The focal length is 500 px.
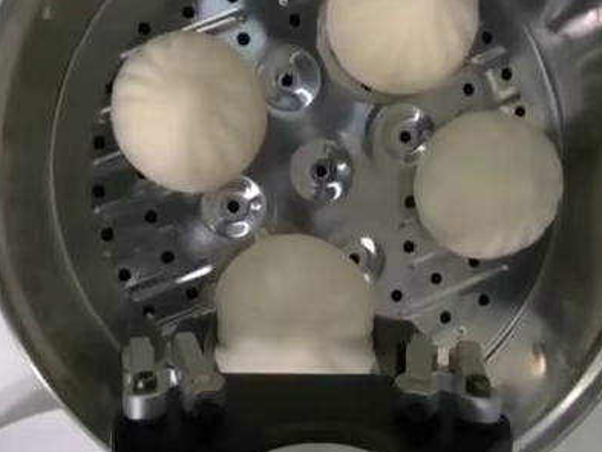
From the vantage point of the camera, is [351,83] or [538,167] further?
[351,83]

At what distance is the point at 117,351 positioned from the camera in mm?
246

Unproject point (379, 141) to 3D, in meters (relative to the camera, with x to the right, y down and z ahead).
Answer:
(0.043, -0.047, 0.279)

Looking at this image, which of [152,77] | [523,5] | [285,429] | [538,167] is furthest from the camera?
[523,5]

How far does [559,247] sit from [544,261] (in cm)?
1.2

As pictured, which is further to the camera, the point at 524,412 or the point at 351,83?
the point at 351,83

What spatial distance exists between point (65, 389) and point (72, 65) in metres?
0.152

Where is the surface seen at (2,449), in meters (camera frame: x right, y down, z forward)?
(-0.228, 0.170, 0.372)

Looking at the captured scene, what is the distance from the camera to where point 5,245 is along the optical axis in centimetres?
18.7

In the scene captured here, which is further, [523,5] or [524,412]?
[523,5]

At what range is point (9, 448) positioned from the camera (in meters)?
0.373

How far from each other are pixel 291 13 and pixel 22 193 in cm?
16.2

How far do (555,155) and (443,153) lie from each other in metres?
0.054

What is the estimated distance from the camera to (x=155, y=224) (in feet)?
0.855

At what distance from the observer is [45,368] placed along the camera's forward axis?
0.190 meters

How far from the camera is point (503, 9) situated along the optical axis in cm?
27.8

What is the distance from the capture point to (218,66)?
22.1 centimetres

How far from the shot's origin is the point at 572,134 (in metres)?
0.281

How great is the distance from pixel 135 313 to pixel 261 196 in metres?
0.090

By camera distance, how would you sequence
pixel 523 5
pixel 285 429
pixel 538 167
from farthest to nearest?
pixel 523 5, pixel 538 167, pixel 285 429

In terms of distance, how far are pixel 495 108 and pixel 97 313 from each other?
24.3 cm

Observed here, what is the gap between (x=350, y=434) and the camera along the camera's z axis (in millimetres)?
144

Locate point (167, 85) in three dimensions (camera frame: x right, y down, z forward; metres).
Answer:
(-0.058, -0.062, 0.214)
